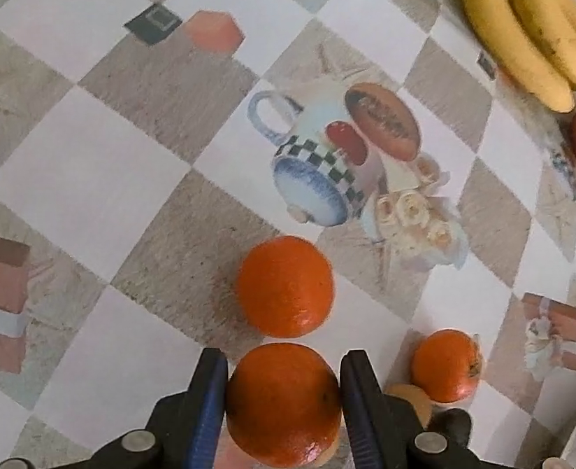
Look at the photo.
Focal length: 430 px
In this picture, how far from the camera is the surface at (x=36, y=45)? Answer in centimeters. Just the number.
16.0
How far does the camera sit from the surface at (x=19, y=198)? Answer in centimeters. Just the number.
14.7
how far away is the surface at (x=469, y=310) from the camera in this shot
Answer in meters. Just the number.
0.229
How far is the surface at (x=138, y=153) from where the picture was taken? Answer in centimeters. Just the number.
17.2
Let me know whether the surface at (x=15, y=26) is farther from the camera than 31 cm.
No.
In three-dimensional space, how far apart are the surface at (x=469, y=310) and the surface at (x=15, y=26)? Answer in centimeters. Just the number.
28.3
